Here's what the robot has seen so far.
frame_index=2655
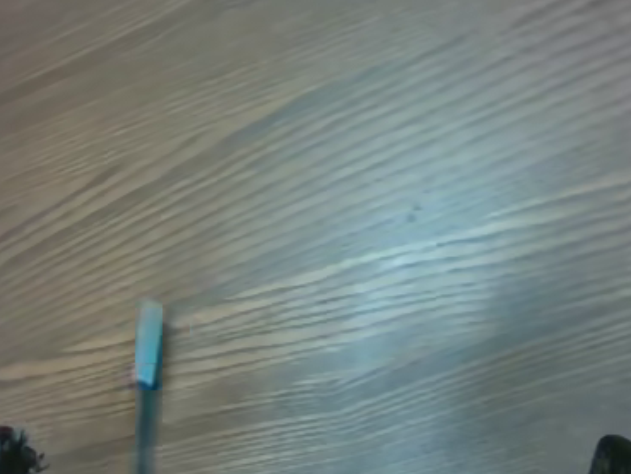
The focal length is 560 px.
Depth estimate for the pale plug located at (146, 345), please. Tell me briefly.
39.4 cm.
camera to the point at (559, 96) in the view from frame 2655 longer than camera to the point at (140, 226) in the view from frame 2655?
no
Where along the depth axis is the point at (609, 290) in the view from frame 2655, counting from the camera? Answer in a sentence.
The depth is 32.9 cm.
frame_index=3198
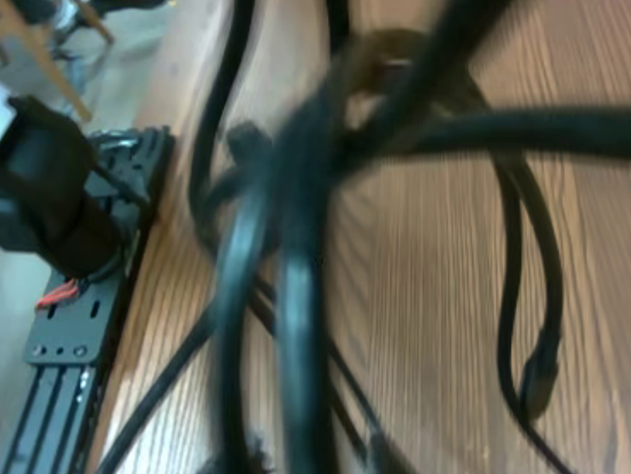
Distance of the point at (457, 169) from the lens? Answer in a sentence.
I'd estimate 47.0 cm.
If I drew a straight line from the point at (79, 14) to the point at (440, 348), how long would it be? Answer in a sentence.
The distance is about 209.5 cm.
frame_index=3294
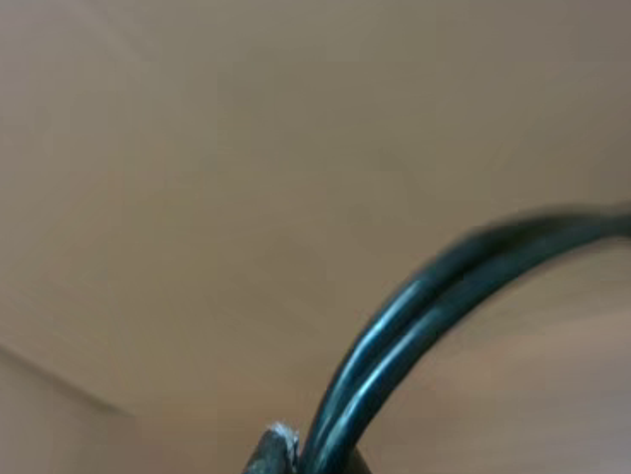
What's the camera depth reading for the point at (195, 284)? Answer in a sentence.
I'd estimate 72.2 cm.
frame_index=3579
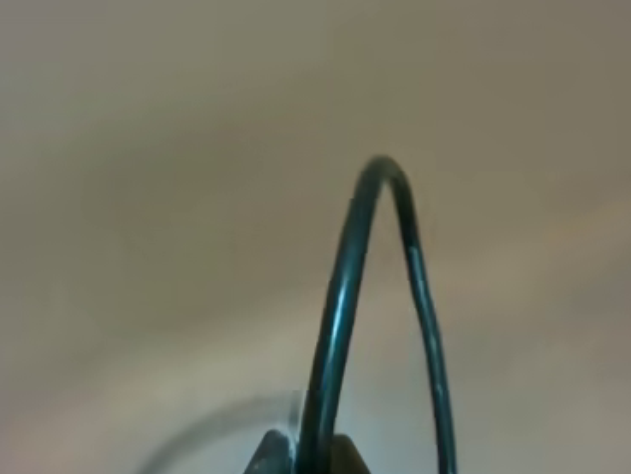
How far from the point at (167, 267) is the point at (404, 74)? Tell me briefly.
Approximately 23.1 cm.
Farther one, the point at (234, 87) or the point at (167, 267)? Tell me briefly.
the point at (167, 267)
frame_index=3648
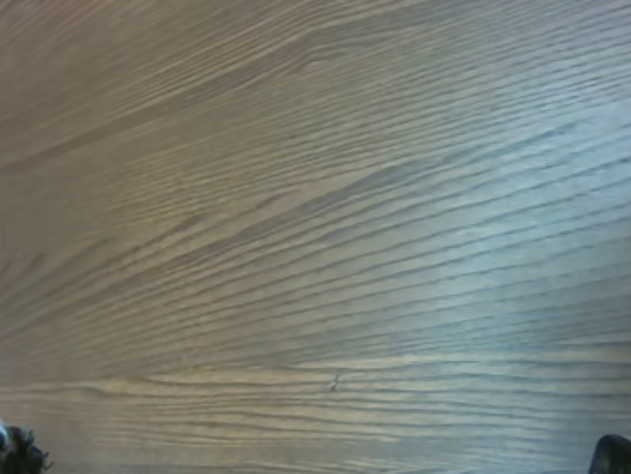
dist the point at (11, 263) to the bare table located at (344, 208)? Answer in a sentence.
They're about 35.2 cm apart.
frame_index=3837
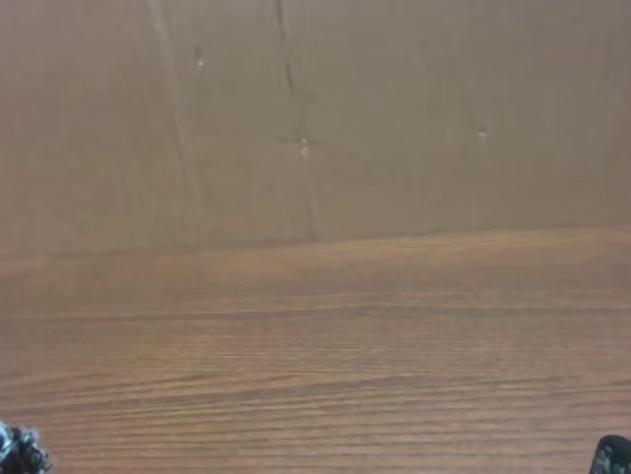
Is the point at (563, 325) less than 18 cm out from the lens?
no
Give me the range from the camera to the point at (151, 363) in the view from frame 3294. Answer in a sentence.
It's about 91.6 cm away.
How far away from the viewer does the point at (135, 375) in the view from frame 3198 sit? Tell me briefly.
43.0 cm.
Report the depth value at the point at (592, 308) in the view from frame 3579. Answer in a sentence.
I'd estimate 53.6 cm.
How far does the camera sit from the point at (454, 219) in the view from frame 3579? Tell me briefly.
About 55.9 cm.
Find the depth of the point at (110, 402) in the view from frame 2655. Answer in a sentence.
I'd say 39.6 cm.
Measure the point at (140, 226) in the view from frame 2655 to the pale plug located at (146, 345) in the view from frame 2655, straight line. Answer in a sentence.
It comes to 8.5 cm.
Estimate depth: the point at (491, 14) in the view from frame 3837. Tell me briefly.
Approximately 53.2 cm.
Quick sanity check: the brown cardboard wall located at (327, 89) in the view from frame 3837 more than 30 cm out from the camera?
yes
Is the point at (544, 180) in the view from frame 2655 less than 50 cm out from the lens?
yes
